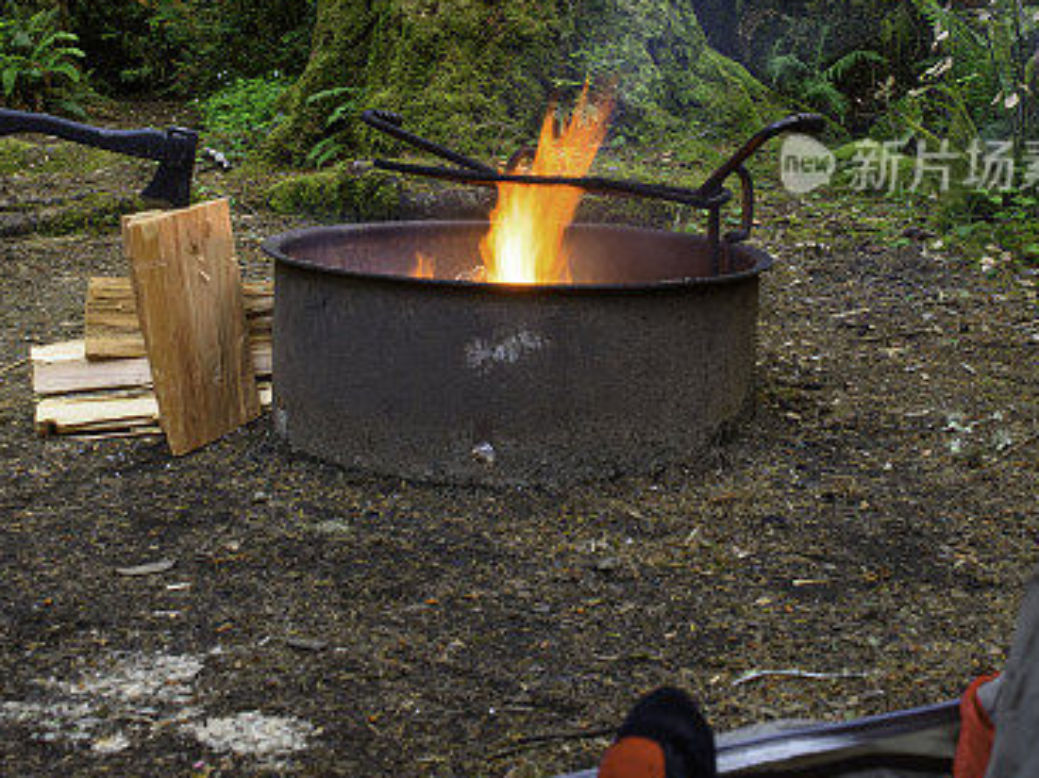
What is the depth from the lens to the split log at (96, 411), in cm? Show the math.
Edge pixels: (33, 417), (158, 412)
Actual size across the view ≈ 27.8 cm
Size in the image = √((158 - 33)² + (417 - 412)²) = 125 px
Focal length ≈ 1730 px
Depth = focal length × actual size / size in the image = 1730 × 27.8 / 125 = 384.8 cm
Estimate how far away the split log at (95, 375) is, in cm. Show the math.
Edge pixels: (32, 370), (148, 361)
Actual size across the view ≈ 26.9 cm
Size in the image = √((148 - 32)² + (370 - 361)²) = 116 px
Depth = focal length × actual size / size in the image = 1730 × 26.9 / 116 = 401.2 cm
